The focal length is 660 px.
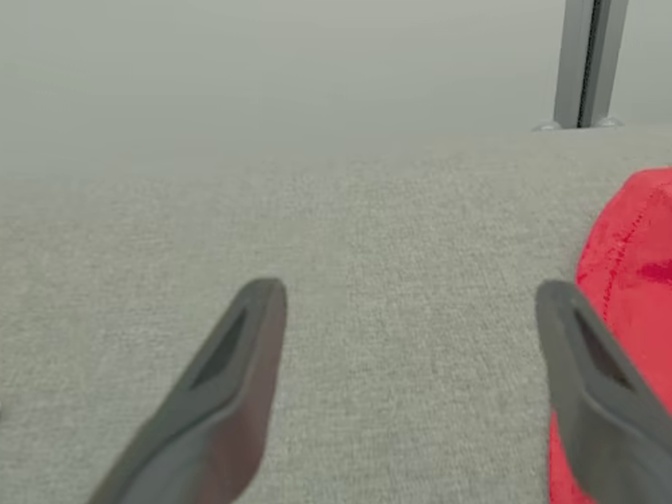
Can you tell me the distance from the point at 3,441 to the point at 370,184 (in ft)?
0.694

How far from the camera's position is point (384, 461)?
0.205 meters

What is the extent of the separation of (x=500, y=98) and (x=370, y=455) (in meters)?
0.569

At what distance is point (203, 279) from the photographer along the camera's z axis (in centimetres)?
29.7

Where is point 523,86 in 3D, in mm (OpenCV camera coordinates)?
(202, -179, 692)

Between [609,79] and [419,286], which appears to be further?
[609,79]

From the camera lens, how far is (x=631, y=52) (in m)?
0.674

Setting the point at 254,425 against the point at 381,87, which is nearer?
the point at 254,425

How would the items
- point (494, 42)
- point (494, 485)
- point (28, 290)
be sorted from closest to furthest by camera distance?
point (494, 485) < point (28, 290) < point (494, 42)

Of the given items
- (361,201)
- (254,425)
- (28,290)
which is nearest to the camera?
(254,425)

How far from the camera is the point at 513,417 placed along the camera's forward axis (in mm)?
211

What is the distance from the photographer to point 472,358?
0.772 ft

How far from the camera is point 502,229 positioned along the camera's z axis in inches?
12.03

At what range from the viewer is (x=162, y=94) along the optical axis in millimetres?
706

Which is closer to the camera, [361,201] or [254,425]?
[254,425]

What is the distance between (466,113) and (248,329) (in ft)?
2.164

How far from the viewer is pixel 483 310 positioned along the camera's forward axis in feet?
0.841

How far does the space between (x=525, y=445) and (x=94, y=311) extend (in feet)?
0.603

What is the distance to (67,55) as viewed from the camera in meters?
0.684

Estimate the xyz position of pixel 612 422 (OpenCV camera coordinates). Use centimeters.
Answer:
(3.2, 2.0, 7.3)

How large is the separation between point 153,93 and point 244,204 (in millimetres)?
396

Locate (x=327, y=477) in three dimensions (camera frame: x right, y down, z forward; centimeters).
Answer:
(-0.2, 6.9, 20.3)

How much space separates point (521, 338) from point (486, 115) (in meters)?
0.512
